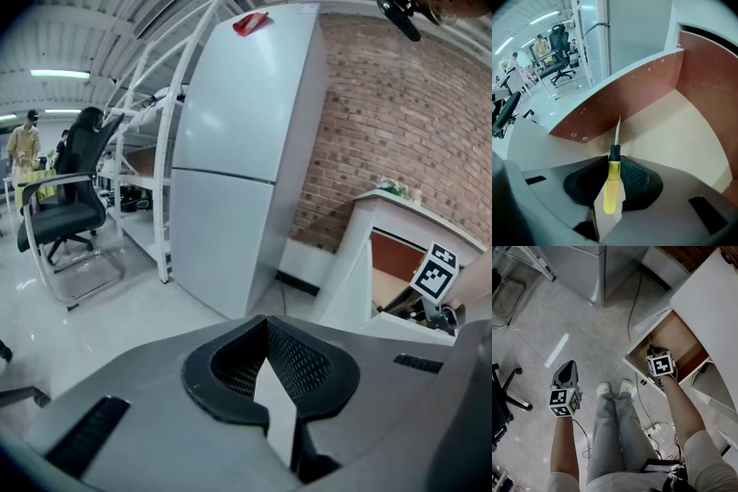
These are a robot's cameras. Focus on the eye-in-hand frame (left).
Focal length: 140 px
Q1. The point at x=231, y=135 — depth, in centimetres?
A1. around 41.0 centimetres

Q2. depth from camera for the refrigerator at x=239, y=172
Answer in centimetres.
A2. around 43.5 centimetres

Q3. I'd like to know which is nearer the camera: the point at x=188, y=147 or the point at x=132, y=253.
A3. the point at x=188, y=147

